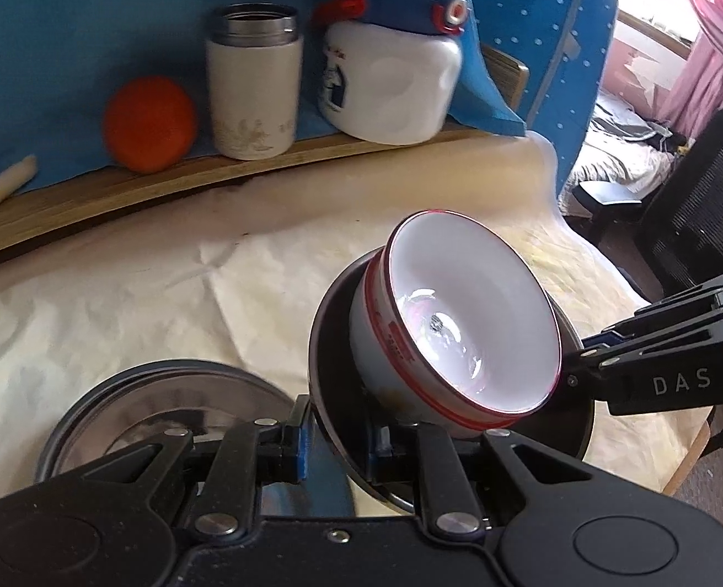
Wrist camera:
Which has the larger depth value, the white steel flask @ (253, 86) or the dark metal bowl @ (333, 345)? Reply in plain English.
In terms of distance to the camera, between the white steel flask @ (253, 86) and the dark metal bowl @ (333, 345) the larger belongs to the white steel flask.

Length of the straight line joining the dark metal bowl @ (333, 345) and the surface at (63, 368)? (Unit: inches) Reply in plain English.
The segment joining the dark metal bowl @ (333, 345) and the surface at (63, 368) has a length of 8.1 in.

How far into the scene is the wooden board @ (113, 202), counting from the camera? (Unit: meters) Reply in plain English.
The range from the camera to the wooden board @ (113, 202) is 0.248 m.

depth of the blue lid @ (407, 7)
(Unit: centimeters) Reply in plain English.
From the lens, the blue lid @ (407, 7) is about 23.6 cm away.

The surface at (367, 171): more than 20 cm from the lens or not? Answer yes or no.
Yes

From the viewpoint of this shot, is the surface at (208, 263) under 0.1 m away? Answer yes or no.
No

